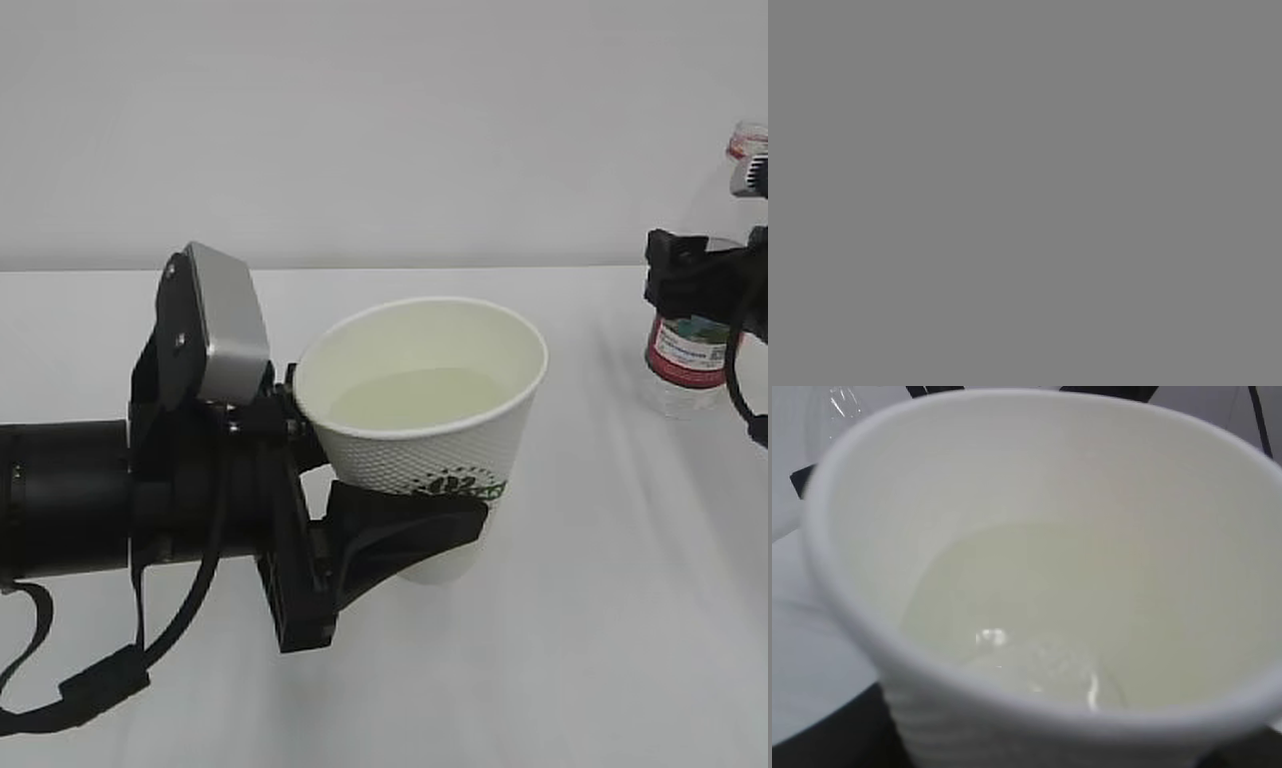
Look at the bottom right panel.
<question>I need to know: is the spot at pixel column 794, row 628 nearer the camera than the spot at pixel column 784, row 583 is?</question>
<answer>Yes.</answer>
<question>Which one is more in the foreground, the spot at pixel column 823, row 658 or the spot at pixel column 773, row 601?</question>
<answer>The spot at pixel column 823, row 658.</answer>
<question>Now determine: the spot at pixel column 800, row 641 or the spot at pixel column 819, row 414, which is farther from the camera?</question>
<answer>The spot at pixel column 819, row 414.</answer>
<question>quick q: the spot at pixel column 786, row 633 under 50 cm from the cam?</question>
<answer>Yes.</answer>
